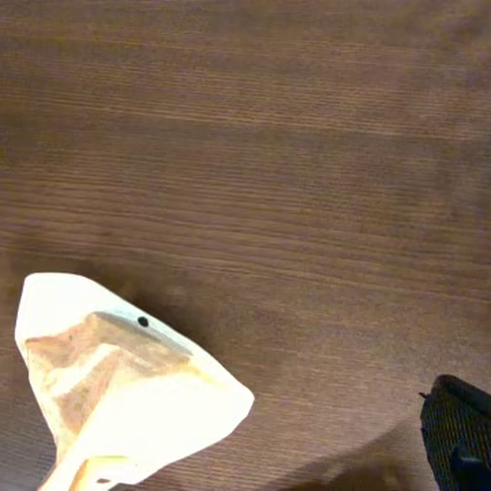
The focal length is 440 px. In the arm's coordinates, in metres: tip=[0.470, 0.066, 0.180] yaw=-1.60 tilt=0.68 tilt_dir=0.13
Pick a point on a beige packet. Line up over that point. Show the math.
Beige packet: at (142, 401)
Going straight down, the gripper lands at: (247, 364)
Error right in the picture ≈ -0.054 m
Error up in the picture ≈ -0.019 m
Picture right, in the arm's axes = (cos(yaw), sin(yaw)) = (cos(-1.60), sin(-1.60)) = (-0.029, -1.000)
Picture up, in the arm's axes = (-sin(yaw), cos(yaw)) = (1.000, -0.029)
Move = error right * picture right + error up * picture up = -0.054 * (-0.029, -1.000) + (-0.019) * (1.000, -0.029) = (-0.017, 0.055) m
Target = tip + move = (0.470, 0.066) + (-0.017, 0.055) = (0.453, 0.121) m
Length of the move = sqrt((-0.017)^2 + 0.055^2) = 0.058 m
Lined up already (within 0.02 m)? 0.058 >= 0.02, so no
